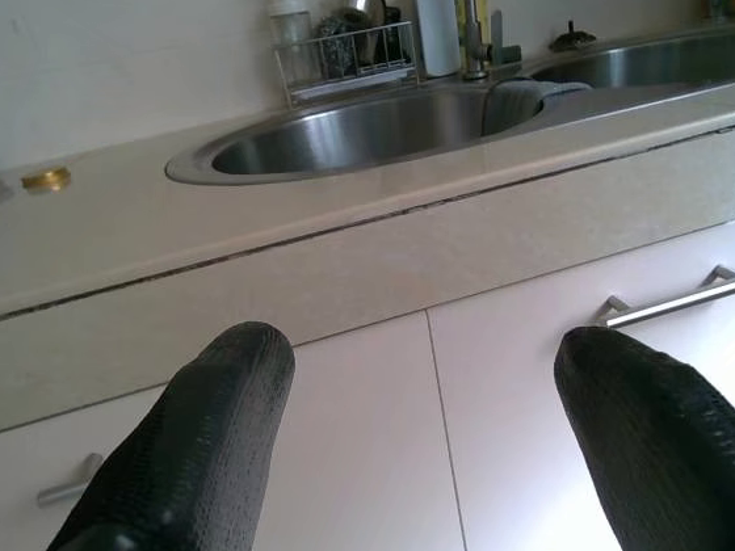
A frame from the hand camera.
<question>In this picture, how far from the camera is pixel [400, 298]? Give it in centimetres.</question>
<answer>I'd say 36.3 cm.</answer>
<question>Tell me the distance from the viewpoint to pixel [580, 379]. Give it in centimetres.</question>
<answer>Its depth is about 9.1 cm.</answer>
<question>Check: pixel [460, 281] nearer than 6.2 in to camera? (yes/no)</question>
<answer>no</answer>
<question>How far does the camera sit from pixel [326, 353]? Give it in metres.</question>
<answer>Around 0.371 m.</answer>
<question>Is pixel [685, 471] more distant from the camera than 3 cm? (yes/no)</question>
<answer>yes</answer>
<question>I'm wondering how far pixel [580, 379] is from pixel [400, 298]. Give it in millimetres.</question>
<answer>I'd say 273 mm.</answer>
